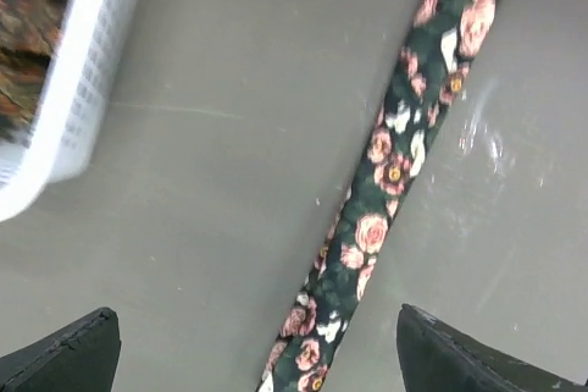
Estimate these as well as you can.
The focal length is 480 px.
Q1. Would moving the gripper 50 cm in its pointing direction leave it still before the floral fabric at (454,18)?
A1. No.

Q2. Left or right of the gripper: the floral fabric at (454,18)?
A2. Right.

